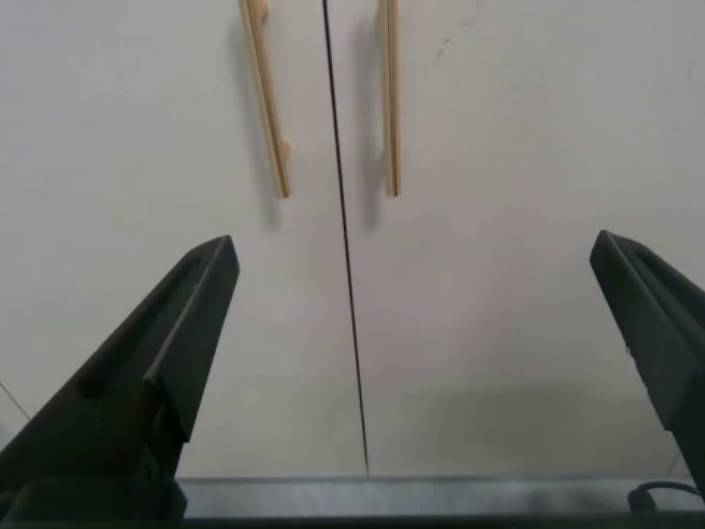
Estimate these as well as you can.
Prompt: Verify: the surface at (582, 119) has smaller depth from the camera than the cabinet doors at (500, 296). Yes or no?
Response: yes

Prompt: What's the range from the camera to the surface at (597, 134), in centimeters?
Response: roughly 31.9 cm

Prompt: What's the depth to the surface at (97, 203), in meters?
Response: roughly 0.367 m

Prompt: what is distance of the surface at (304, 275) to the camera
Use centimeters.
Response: roughly 40.9 cm

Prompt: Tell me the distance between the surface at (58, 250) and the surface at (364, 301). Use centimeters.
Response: roughly 25.7 cm

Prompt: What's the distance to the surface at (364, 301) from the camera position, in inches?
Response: roughly 16.9 in

